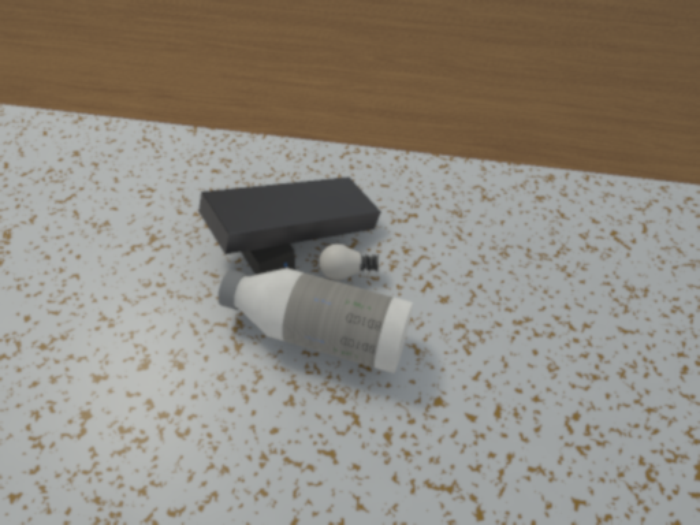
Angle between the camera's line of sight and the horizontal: 48 degrees
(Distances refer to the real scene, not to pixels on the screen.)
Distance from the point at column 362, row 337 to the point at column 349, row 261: 9 cm
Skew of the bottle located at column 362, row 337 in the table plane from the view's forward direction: 74 degrees
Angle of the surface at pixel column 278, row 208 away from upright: 74 degrees
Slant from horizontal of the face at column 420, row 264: 0 degrees
